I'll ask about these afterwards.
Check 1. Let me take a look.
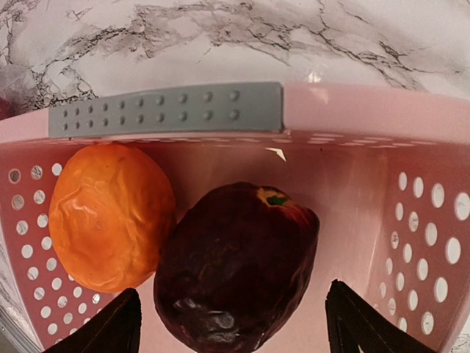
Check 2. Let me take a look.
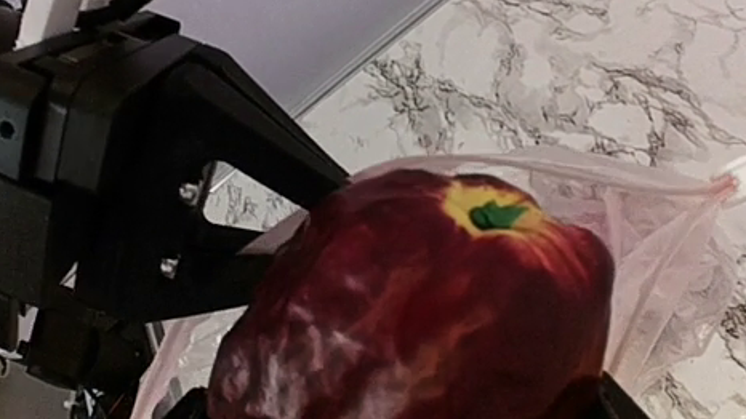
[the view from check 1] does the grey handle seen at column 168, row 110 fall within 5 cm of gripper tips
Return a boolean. False
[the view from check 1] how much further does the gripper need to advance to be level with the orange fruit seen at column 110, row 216 2.5 cm
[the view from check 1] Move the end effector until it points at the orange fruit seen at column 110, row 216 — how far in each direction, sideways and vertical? 5.4 cm to the left and 2.4 cm up
